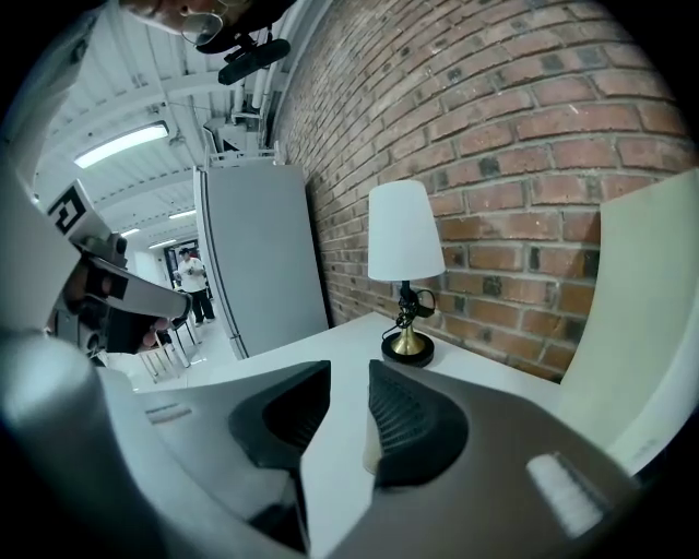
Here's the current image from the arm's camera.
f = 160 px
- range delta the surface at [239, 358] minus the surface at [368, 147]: 26 centimeters.
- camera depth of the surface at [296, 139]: 96 centimeters.
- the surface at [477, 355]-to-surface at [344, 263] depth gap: 47 centimeters.
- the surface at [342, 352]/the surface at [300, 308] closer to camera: The surface at [342, 352].
